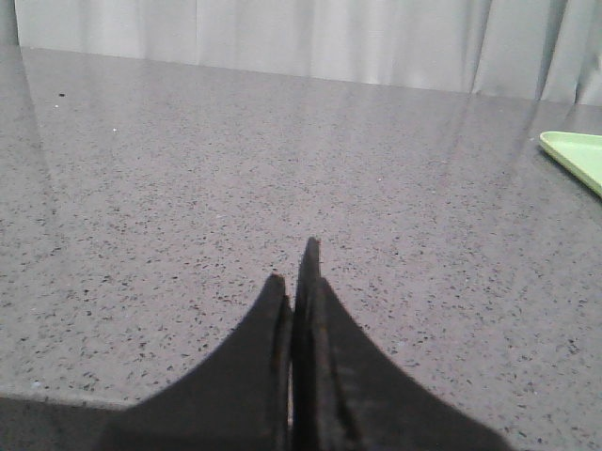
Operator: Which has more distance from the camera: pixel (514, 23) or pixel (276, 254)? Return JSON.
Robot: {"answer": "pixel (514, 23)"}
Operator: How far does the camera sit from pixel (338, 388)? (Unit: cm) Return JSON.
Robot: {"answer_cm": 7.0}
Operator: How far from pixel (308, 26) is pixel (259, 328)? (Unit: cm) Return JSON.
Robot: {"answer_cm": 69.6}
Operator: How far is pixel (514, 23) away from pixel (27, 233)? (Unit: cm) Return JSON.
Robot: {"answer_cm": 69.4}
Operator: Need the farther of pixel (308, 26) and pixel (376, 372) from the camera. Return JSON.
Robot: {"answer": "pixel (308, 26)"}
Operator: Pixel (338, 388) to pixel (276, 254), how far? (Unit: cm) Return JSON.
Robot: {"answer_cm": 20.6}
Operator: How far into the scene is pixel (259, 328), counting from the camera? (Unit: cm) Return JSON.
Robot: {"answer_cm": 9.1}
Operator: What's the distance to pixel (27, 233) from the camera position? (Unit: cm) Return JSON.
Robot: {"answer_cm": 27.3}
